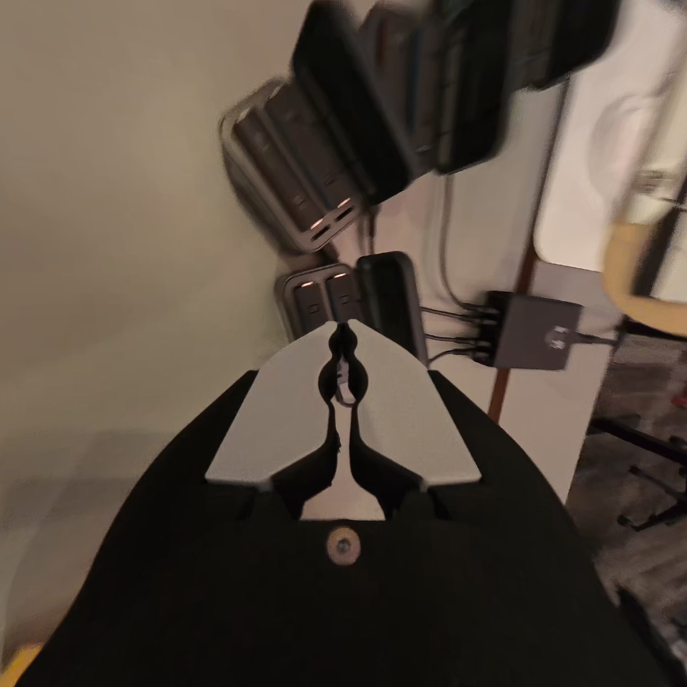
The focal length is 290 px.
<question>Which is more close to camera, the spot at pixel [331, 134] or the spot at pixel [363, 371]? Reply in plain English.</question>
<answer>Weighing the spot at pixel [331, 134] against the spot at pixel [363, 371] for camera distance, the nearer is the spot at pixel [363, 371].</answer>
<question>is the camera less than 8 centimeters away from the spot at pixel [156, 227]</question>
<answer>No.</answer>
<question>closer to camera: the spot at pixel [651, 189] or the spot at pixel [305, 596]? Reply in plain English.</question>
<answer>From the camera's viewpoint, the closer of the spot at pixel [651, 189] and the spot at pixel [305, 596] is the spot at pixel [305, 596].</answer>
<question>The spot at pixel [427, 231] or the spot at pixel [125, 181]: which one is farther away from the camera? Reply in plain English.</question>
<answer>Out of the spot at pixel [427, 231] and the spot at pixel [125, 181], the one further from the camera is the spot at pixel [427, 231].</answer>
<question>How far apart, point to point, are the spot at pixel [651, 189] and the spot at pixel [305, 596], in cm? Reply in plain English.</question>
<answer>Going straight from the spot at pixel [651, 189] to the spot at pixel [305, 596] covers 24.3 centimeters.</answer>
